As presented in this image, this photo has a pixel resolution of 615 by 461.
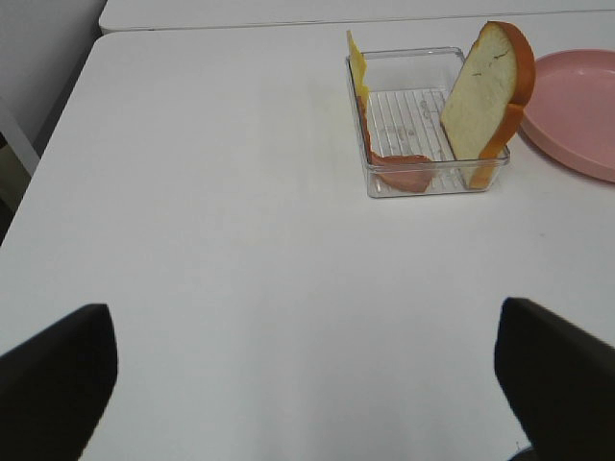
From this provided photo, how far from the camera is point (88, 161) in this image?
518mm

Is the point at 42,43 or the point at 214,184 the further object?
the point at 42,43

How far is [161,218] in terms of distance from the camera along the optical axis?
18.26 inches

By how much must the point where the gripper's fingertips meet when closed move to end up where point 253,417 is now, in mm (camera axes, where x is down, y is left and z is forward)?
(117, 38, 221)

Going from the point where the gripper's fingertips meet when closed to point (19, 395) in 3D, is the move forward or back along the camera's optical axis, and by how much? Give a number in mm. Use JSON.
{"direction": "back", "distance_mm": 38}

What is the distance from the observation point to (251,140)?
0.535 m

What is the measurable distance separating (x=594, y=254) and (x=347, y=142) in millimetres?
261

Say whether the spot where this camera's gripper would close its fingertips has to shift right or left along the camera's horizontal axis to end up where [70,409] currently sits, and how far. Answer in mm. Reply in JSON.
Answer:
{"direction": "left", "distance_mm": 49}

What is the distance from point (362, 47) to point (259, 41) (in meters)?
0.144

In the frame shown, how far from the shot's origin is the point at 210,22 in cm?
70.3

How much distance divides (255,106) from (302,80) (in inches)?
3.02

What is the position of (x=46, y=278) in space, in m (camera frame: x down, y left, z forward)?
(0.061, 0.229, 0.422)

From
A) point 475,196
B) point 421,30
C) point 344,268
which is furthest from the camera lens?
point 421,30

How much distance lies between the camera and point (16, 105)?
0.556 m

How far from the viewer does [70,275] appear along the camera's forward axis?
42.4 cm

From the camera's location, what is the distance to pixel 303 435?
334mm

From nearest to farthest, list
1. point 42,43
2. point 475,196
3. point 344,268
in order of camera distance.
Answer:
1. point 344,268
2. point 475,196
3. point 42,43

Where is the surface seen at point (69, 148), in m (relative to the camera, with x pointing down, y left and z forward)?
(-0.068, 0.263, 0.532)

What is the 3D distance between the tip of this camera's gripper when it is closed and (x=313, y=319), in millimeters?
277

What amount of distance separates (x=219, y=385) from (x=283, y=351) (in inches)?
2.14

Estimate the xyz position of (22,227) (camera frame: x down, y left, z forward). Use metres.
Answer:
(0.017, 0.272, 0.460)

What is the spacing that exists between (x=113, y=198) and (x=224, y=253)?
138 millimetres

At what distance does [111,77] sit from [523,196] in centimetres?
51.4

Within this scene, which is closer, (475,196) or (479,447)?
(479,447)

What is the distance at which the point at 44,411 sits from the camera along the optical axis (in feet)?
0.296

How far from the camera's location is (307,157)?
1.695 ft
